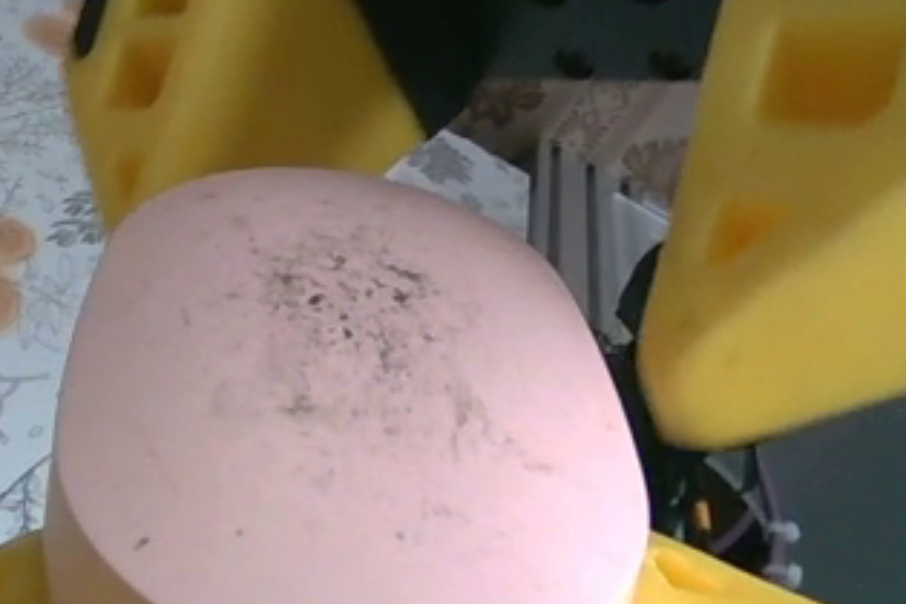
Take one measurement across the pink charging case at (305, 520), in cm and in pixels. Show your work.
Real size: about 3.7 cm
Edge pixels: (47, 520), (645, 520)
Apparent size = 645 - 47 = 598 px
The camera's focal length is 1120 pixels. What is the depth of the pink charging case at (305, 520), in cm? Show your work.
Depth = focal length * real size / apparent size = 1120 * 3.7 / 598 = 6.9 cm
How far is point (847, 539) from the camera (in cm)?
62.0
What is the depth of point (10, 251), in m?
0.490
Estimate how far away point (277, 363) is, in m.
0.073
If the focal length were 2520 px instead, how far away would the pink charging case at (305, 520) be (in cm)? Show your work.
Depth = focal length * real size / apparent size = 2520 * 3.7 / 598 = 15.6 cm
